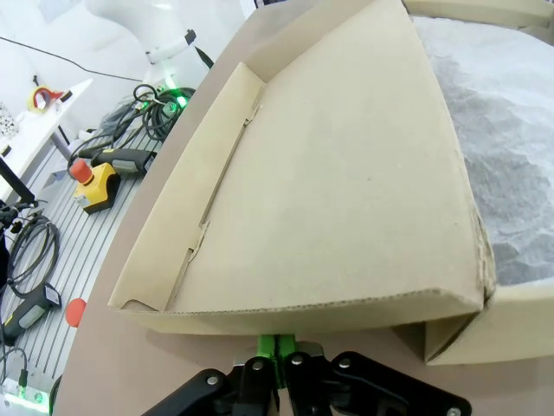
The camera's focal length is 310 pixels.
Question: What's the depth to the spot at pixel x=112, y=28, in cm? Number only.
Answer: 196.8

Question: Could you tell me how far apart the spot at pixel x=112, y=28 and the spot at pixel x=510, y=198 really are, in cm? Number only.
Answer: 276.1

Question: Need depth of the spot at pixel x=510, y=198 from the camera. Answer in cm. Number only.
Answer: 13.8

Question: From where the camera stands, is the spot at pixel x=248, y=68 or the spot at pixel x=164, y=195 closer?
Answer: spot at pixel x=164, y=195

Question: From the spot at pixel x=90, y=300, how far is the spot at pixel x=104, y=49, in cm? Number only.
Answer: 265.6

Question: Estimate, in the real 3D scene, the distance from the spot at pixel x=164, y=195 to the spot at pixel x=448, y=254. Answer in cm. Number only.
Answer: 21.4

